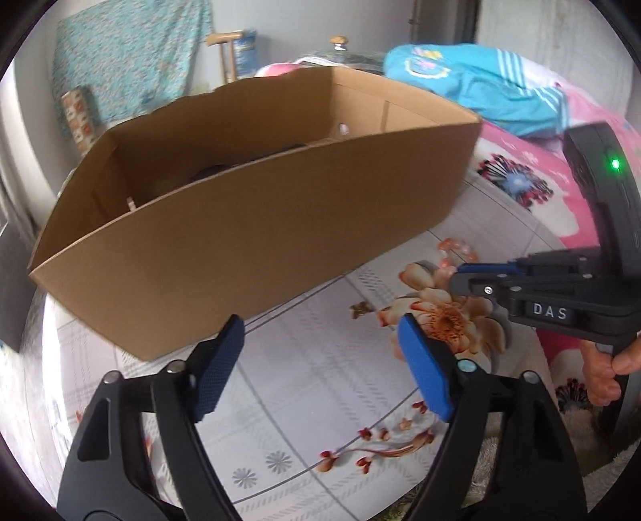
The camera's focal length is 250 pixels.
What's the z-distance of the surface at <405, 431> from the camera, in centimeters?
About 11.5 centimeters.

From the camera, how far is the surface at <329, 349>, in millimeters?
About 153 millimeters.

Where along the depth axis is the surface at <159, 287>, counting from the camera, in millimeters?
About 98 millimeters.

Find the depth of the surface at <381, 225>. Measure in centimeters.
About 16.5 centimeters.

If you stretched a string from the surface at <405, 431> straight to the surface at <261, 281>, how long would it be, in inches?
About 5.0 inches.

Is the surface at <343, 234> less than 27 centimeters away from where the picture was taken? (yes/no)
Yes.

